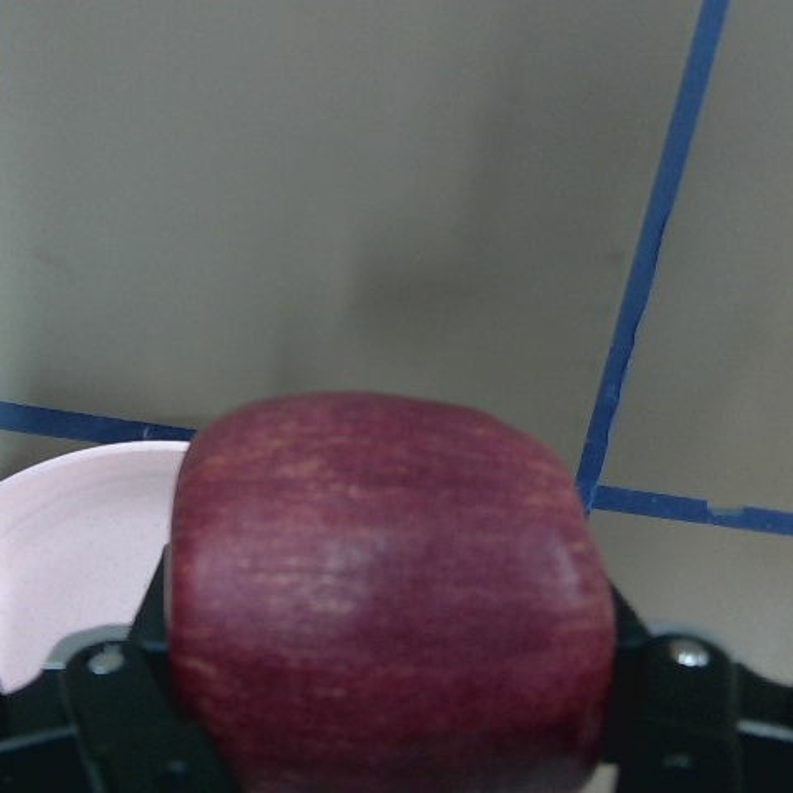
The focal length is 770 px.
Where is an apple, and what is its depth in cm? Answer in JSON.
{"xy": [390, 603], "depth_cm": 11.1}
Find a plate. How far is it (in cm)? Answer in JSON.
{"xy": [48, 557], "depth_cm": 27.5}
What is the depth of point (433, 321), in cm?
28.1
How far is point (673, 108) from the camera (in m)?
0.277
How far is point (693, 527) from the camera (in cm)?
31.3
